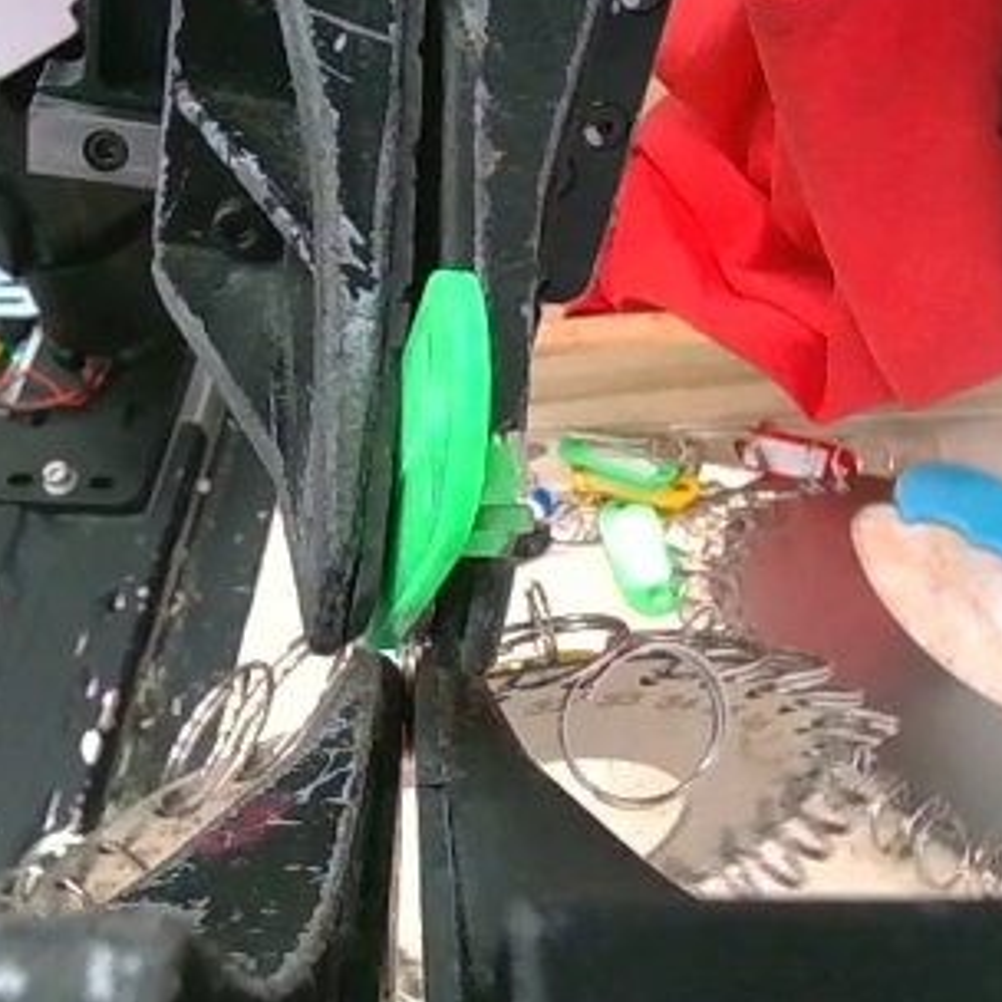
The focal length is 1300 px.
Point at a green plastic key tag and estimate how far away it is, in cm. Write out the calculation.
Position in the image: (634, 538)
Endpoints: (624, 504), (655, 616)
Span in the image = √((655 - 624)² + (616 - 504)²) = 116 px
Real span ≈ 4.4 cm
Depth = focal length × real span / span in the image = 1300 × 4.4 / 116 = 49.3 cm
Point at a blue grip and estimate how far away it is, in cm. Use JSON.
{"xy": [964, 499], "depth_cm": 46.7}
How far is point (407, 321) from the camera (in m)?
0.11
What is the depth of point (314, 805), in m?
0.10
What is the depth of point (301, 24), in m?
0.12
